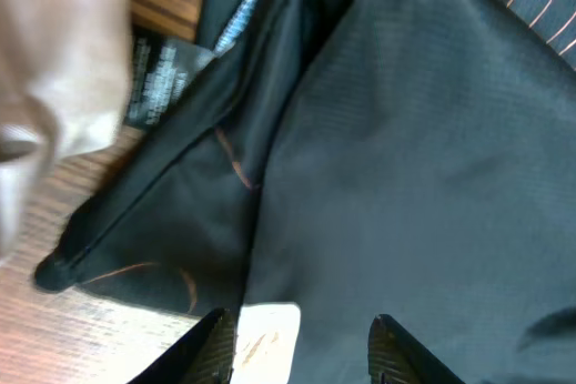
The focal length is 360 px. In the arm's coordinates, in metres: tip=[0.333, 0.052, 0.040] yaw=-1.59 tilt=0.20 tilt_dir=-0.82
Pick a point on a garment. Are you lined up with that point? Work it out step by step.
Garment: pixel (393, 168)
Going straight down, the gripper lands at: (285, 254)
Offset right in the picture ≈ 0.039 m
Offset up in the picture ≈ 0.033 m
Picture right, in the arm's axes = (cos(yaw), sin(yaw)) = (cos(-1.59), sin(-1.59)) = (-0.019, -1.000)
Picture up, in the arm's axes = (-sin(yaw), cos(yaw)) = (1.000, -0.019)
Move = offset right × picture right + offset up × picture up = 0.039 × (-0.019, -1.000) + 0.033 × (1.000, -0.019) = (0.032, -0.040) m
New position = tip + move = (0.333, 0.052) + (0.032, -0.040) = (0.365, 0.012) m
Length of the move = √(0.032² + (-0.040)²) = 0.051 m
Lined up (within 0.02 m)? 0.051 ≥ 0.02, so no
